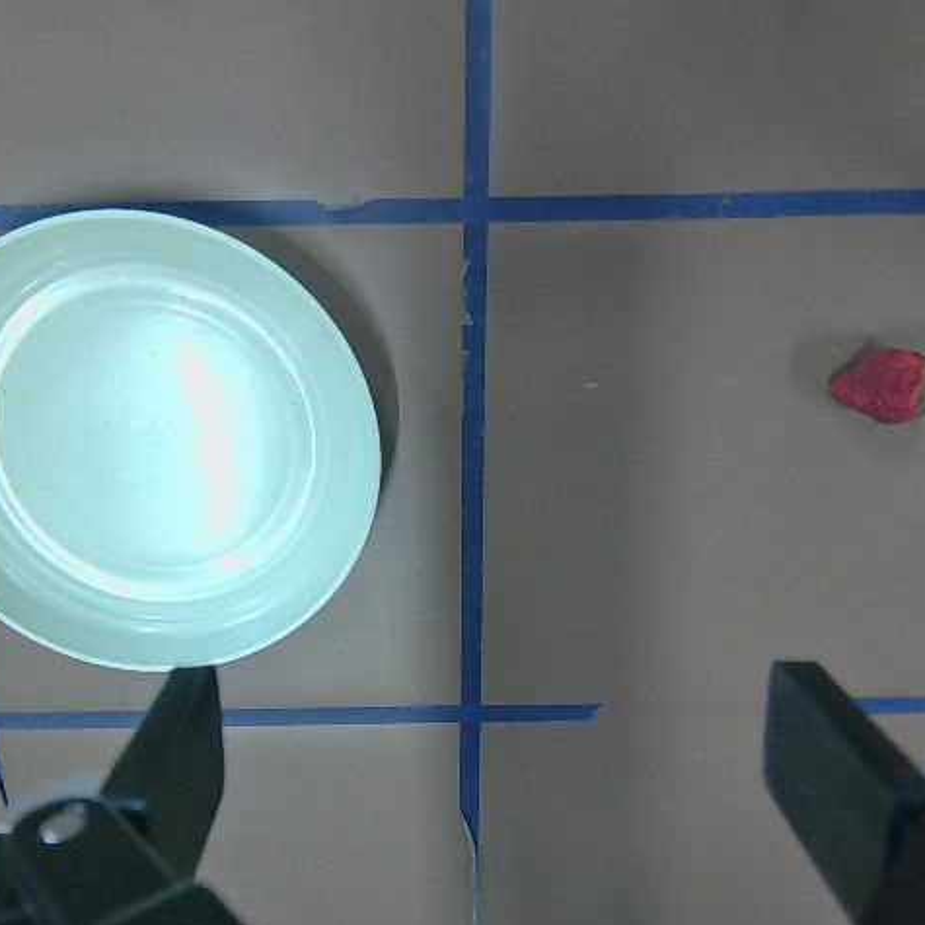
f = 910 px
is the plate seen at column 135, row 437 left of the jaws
Yes
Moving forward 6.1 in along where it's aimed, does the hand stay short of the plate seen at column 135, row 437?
Yes
